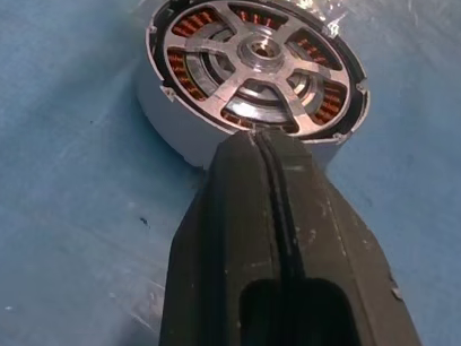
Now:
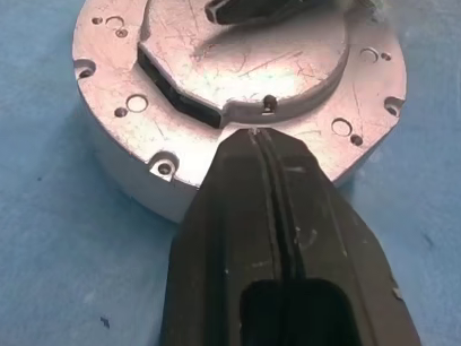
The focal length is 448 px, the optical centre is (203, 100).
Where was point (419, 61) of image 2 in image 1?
[371, 76]
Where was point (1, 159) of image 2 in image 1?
[62, 105]
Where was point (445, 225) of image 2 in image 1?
[377, 189]
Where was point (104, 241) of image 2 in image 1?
[141, 169]
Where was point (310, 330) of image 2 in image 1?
on the gripper
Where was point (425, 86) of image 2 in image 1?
[373, 94]
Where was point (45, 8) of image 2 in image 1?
out of view
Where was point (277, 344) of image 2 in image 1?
on the gripper
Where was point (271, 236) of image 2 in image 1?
on the gripper
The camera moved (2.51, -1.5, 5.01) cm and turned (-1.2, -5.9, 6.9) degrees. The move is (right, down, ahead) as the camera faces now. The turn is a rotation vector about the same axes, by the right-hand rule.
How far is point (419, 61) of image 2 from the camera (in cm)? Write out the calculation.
In image 1: (371, 76)
Lens distortion: small
Corrected for the turn = (371, 76) rotated by (1.2, 5.9, -6.9) degrees = (421, 41)
Parallax in y = 41 - 61 = -20 px
Pixels from centre = 41 - 100 = -59 px
Depth = (focal length * move down - pixels from centre * move ahead) / parallax = (448 * (-1.5) - (-59) * 5.01) / (-20) = (-672 - (-295.59)) / (-20) = -376.41 / (-20) = 18.8 cm
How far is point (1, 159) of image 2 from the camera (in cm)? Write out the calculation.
In image 1: (62, 105)
Lens distortion: small
Corrected for the turn = (62, 105) rotated by (1.2, 5.9, -6.9) degrees = (112, 109)
Parallax in x = 112 - 1 = 111 px
Pixels from centre = 112 - 203 = -91 px
Depth = (focal length * move right - pixels from centre * move ahead) / parallax = (448 * 2.51 - (-91) * 5.01) / 111 = (1124.48 - (-455.91)) / 111 = 1580.39 / 111 = 14.2 cm
